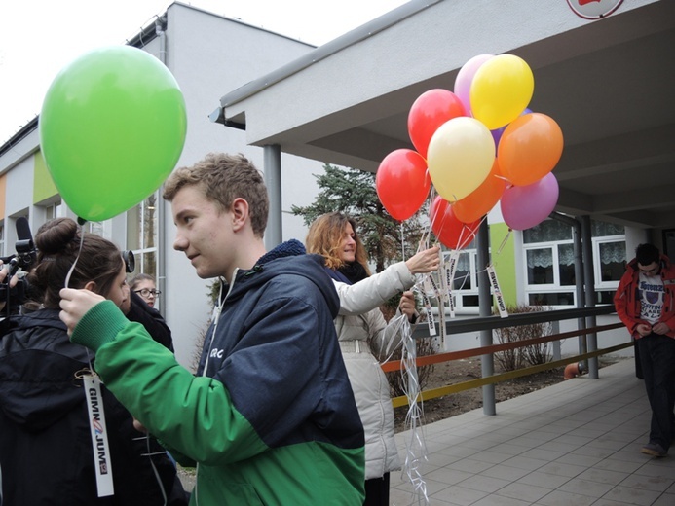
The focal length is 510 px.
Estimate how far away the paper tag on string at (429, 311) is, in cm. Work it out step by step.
Edges: (425, 293), (433, 336)
Actual size ≈ 27.9 cm
Size in the image = √((433 − 425)² + (336 − 293)²) = 44 px
Distance from the camera = focal length × actual size ÷ size in the image = 510 × 27.9 ÷ 44 = 323.4 cm
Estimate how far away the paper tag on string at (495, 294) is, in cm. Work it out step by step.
Edges: (488, 265), (504, 317)
Actual size ≈ 33.6 cm
Size in the image = √((504 − 488)² + (317 − 265)²) = 54 px
Distance from the camera = focal length × actual size ÷ size in the image = 510 × 33.6 ÷ 54 = 317.3 cm
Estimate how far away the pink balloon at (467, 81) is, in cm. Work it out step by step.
Edges: (489, 54), (466, 115)
Actual size ≈ 38.4 cm
Size in the image = √((489 − 466)² + (115 − 54)²) = 65 px
Distance from the camera = focal length × actual size ÷ size in the image = 510 × 38.4 ÷ 65 = 301.3 cm
